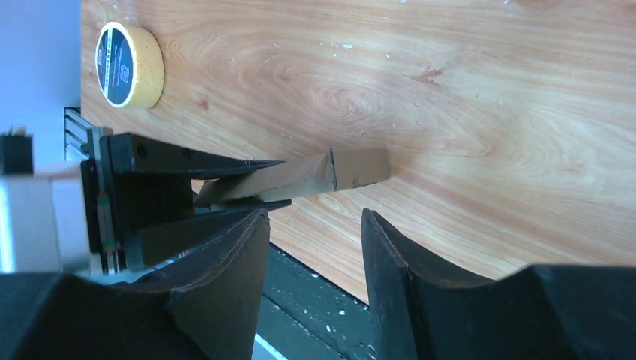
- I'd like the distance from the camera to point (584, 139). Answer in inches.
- Approximately 7.5 in.
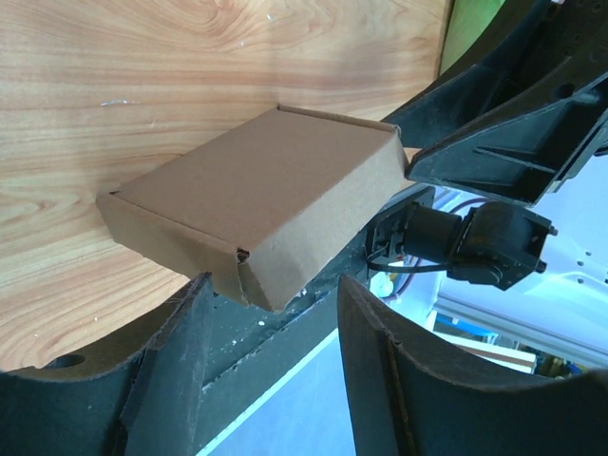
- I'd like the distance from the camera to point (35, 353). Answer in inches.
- Approximately 6.6 in.
